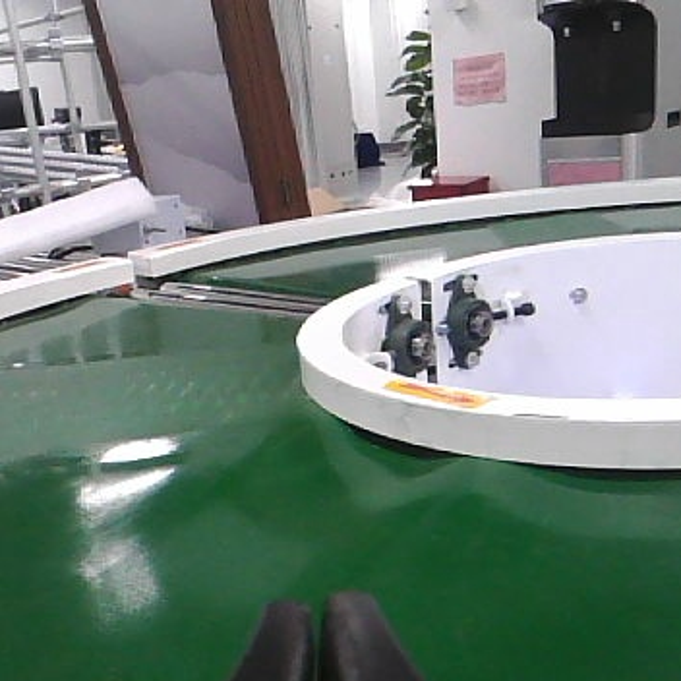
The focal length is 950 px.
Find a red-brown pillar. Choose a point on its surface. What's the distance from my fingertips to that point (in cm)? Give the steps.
Where the fingertips would meet: pixel (316, 661), depth ≈ 12.0 cm
Red-brown pillar: pixel (262, 99), depth ≈ 195.3 cm
Forward = object depth - fingertip depth = 195.3 - 12.0 = 183.3 cm
Right of the fingertips ≈ -10.6 cm
Down from the fingertips ≈ -69.3 cm
Distance = √(forward² + right² + down²) = √(183.3² + (-10.6)² + (-69.3)²) = 196.2 cm
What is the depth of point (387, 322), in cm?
97.1
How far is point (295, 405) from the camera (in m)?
0.783
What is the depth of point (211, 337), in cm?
104.5
